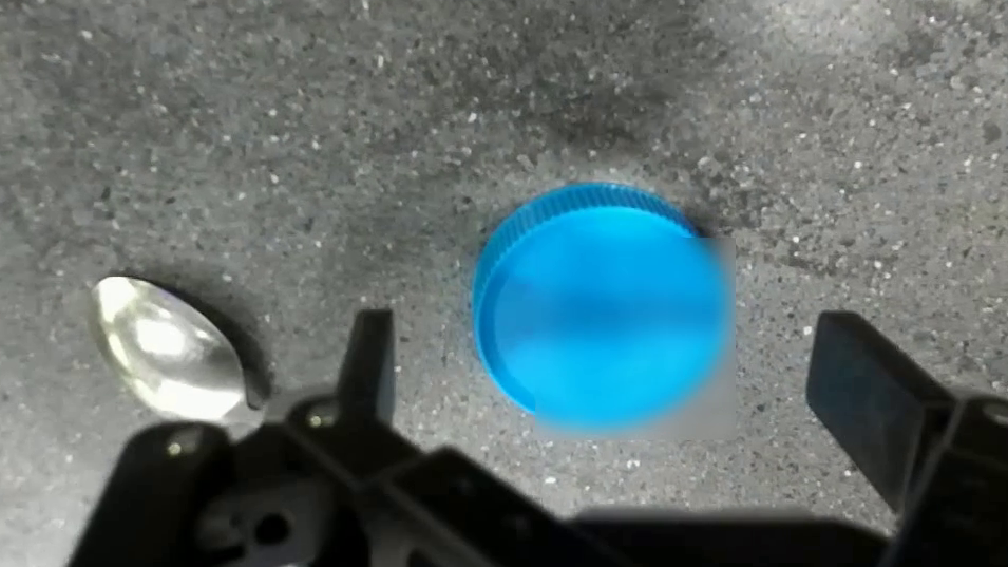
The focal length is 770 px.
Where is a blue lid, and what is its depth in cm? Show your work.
Pixel: (601, 285)
Opposite edges: (473, 306), (731, 306)
Span in pixels = 731 - 473 = 258 px
Actual span ≈ 7.2 cm
Depth = focal length × actual span / span in pixels = 770 × 7.2 / 258 = 21.5 cm
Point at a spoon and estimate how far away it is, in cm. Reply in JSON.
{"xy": [165, 346], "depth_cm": 23.5}
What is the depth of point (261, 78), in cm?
20.9
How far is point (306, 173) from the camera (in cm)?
22.0
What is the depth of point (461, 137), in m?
0.216
